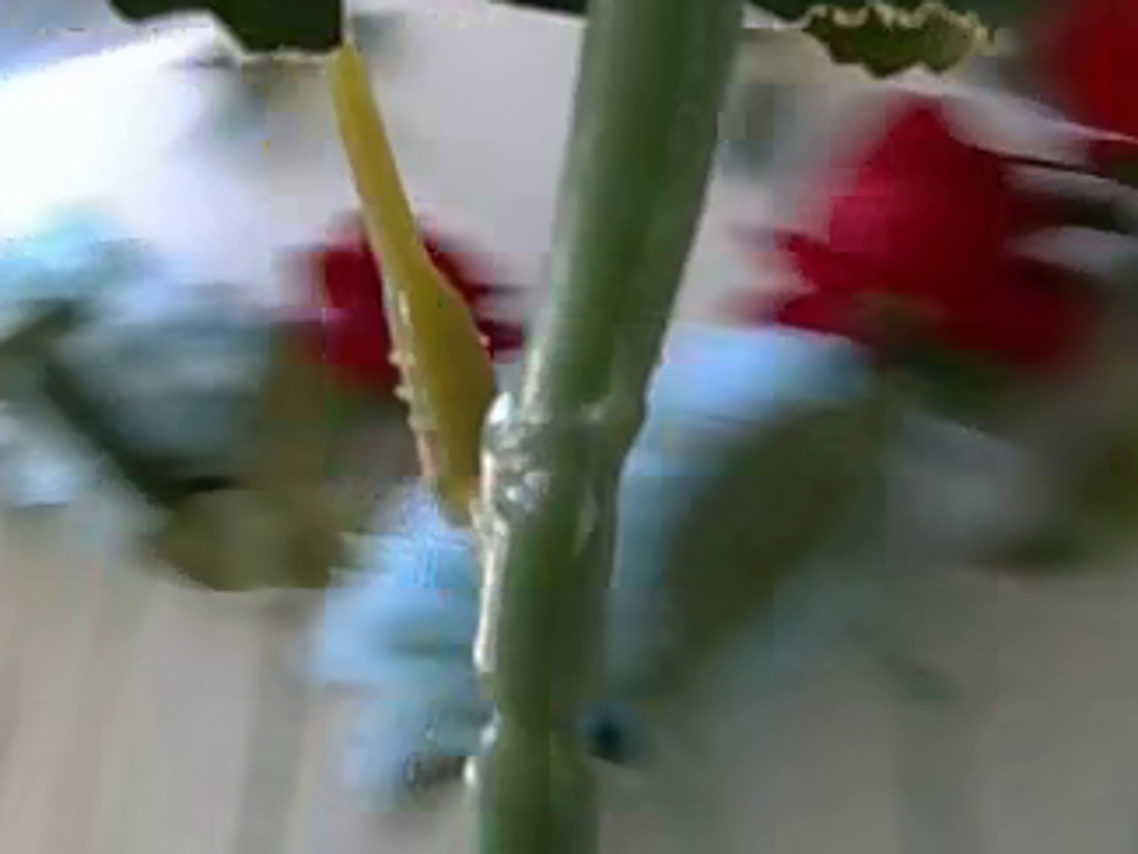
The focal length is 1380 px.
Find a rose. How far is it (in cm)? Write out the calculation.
Position in the image: (922, 232)
Edges: (913, 347), (969, 144)
Apparent size = sqrt((969 - 913)**2 + (347 - 144)**2) = 211 px
Physical size ~ 5.2 cm
Depth = focal length * physical size / apparent size = 1380 * 5.2 / 211 = 34.0 cm
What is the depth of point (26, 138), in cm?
89.4
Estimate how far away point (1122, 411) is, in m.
0.355
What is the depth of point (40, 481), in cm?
61.7
